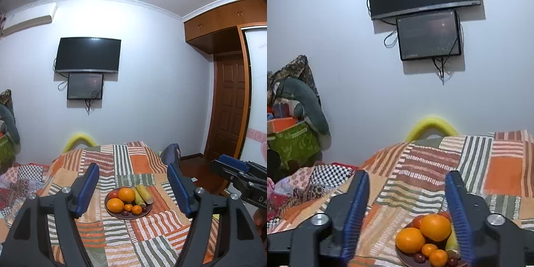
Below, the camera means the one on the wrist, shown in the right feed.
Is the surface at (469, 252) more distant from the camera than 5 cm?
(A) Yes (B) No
(A) Yes

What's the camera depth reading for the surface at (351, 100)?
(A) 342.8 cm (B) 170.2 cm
(B) 170.2 cm

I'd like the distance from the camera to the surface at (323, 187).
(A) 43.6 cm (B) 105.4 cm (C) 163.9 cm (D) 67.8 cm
(B) 105.4 cm

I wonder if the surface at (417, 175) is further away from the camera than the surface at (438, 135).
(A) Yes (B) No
(B) No

